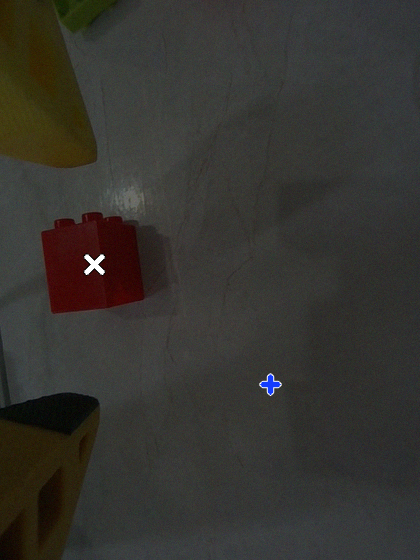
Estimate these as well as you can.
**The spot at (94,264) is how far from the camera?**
~149 mm

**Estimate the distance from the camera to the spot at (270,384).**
~158 mm

